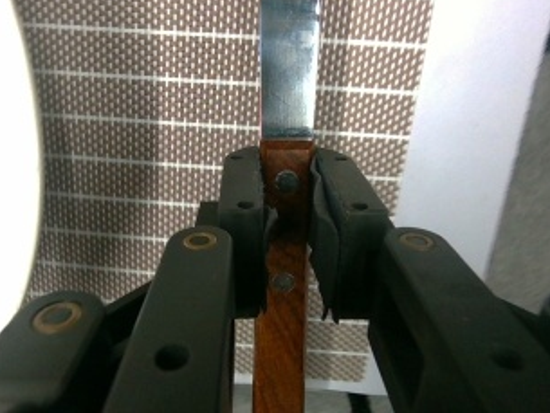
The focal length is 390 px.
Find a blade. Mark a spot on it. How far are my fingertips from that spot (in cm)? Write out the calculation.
Where the fingertips would meet: pixel (292, 203), depth: about 11.2 cm
Blade: pixel (280, 83), depth: about 9.2 cm
Forward = object depth - fingertip depth = 9.2 - 11.2 = -2.0 cm
Right of the fingertips: about -0.5 cm
Down from the fingertips: about -2.9 cm
Total distance = sqrt(forward^2 + right^2 + down^2) = sqrt((-2.0)^2 + (-0.5)^2 + (-2.9)^2) = 3.6 cm
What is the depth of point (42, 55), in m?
0.113
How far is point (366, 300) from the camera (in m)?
0.082
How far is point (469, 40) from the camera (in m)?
0.106
